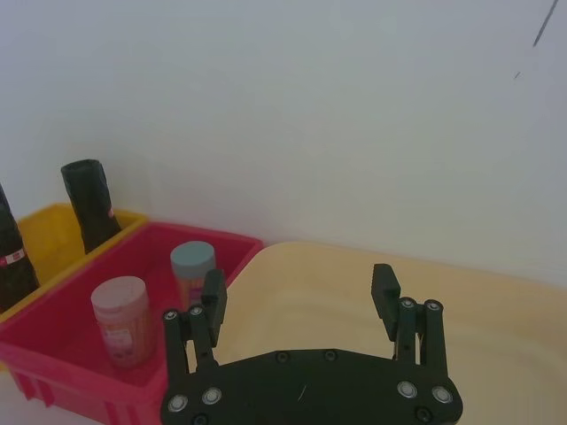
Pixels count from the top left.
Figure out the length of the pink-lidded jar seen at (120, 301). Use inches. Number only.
3.6

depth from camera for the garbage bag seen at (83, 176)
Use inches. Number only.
16.5

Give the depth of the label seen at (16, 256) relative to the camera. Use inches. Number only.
14.8

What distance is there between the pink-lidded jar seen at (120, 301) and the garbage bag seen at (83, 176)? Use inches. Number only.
7.2

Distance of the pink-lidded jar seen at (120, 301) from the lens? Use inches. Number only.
12.7

